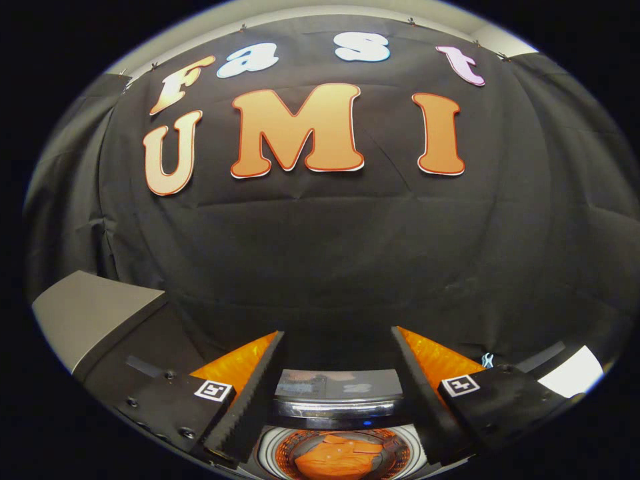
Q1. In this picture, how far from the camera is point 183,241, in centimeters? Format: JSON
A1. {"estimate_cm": 66.8}

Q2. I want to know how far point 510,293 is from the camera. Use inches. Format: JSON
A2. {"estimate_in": 24.1}

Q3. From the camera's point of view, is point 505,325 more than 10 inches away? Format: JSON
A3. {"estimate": true}

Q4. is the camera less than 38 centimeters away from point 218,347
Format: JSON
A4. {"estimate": false}

